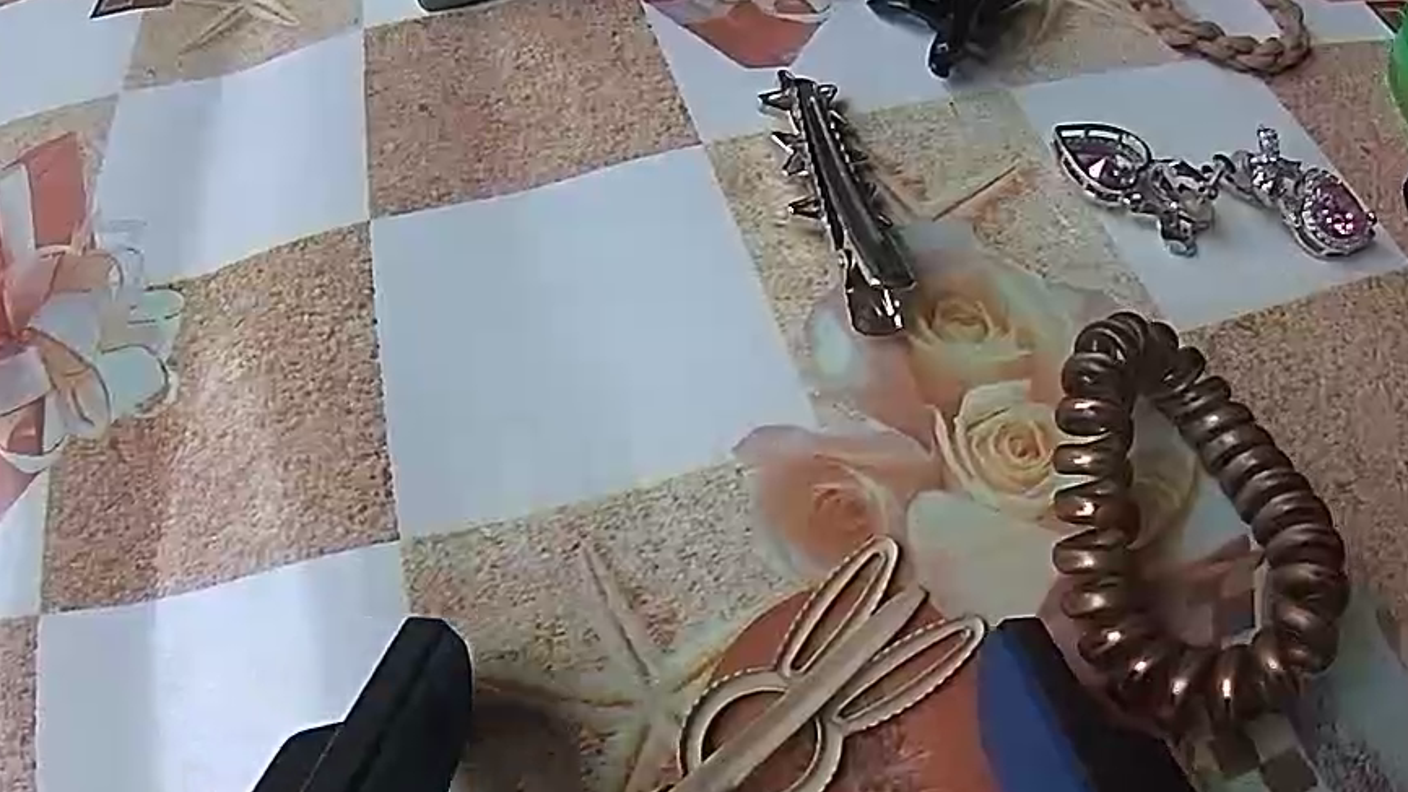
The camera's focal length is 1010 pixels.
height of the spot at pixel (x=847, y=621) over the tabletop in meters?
0.000m
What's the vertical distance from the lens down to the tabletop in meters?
0.124m
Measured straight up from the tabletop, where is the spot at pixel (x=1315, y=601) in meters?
0.019m
